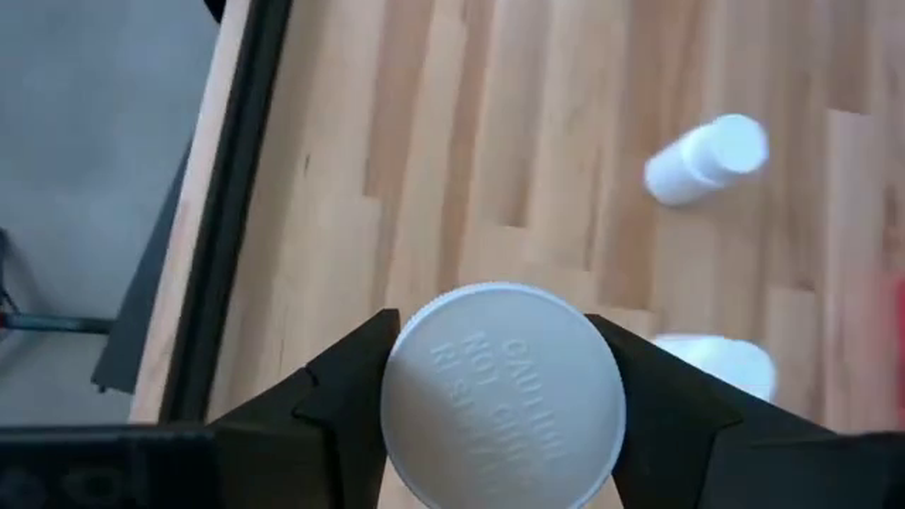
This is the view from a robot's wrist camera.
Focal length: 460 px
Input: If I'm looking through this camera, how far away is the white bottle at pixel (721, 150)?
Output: 25.6 cm
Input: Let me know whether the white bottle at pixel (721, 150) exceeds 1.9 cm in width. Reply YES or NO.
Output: YES
